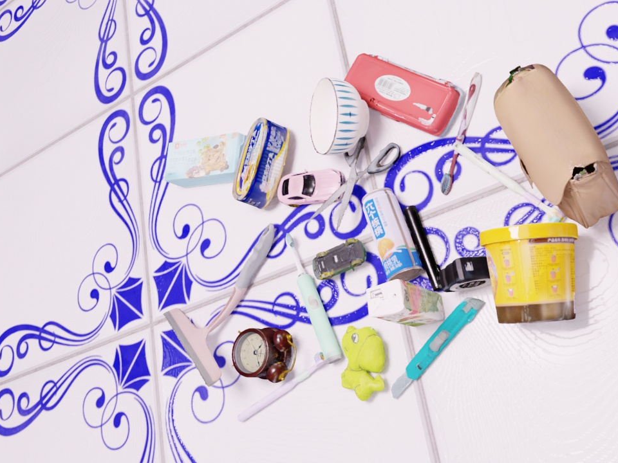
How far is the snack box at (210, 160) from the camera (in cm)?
106.1
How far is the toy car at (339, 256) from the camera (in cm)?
89.8
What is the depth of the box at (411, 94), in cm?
91.0
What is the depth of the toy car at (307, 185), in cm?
95.5
